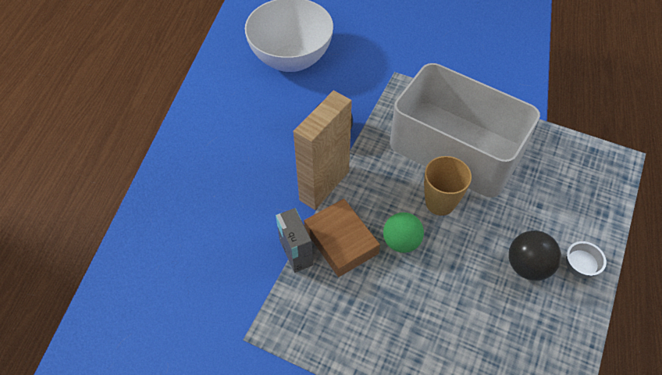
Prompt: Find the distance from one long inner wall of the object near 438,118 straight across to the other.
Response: Approx. 116 millimeters

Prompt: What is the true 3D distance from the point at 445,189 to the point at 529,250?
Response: Approx. 169 millimeters

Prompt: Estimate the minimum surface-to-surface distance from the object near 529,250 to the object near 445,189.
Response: Approx. 91 millimeters

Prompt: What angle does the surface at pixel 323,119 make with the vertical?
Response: Approx. 90°

